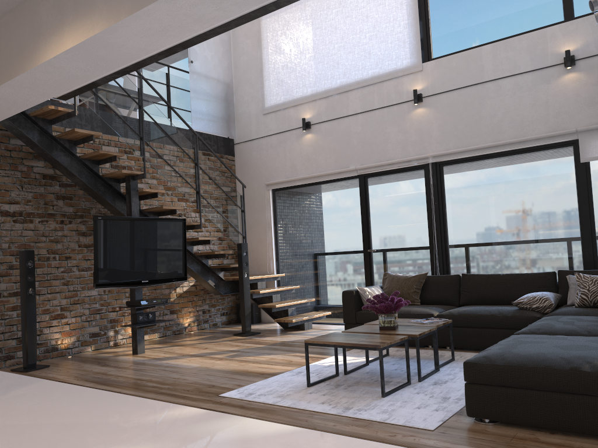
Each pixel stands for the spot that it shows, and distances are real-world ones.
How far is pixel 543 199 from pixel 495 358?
343 cm

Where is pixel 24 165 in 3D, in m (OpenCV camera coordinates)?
(-3.01, -0.73, 5.69)

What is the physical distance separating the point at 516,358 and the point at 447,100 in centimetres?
420

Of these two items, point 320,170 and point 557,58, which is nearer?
point 557,58

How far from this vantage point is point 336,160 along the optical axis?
7209 millimetres

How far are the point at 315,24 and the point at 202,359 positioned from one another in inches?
195

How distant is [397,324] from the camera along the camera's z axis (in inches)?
166

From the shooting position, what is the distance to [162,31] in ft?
9.10

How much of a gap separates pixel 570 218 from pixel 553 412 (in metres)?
3.49

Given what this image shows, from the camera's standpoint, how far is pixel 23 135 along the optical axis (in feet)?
17.1

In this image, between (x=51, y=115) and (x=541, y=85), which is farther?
(x=541, y=85)

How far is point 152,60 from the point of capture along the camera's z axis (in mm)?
4273

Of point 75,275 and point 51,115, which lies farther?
point 75,275

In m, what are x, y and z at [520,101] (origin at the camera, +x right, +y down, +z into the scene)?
(2.46, -1.45, 5.76)

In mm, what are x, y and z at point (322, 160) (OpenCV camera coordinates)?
(328, -1022, 7356)

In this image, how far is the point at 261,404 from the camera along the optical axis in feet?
11.4

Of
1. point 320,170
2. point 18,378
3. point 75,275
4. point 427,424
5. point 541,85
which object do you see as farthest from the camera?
point 320,170

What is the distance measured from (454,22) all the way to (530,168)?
2031 millimetres

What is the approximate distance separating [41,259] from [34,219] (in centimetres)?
45

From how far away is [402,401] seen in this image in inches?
132

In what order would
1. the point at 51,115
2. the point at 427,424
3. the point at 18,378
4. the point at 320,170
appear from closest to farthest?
1. the point at 18,378
2. the point at 427,424
3. the point at 51,115
4. the point at 320,170

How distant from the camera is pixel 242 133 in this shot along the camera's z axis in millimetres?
8293

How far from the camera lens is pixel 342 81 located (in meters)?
7.15
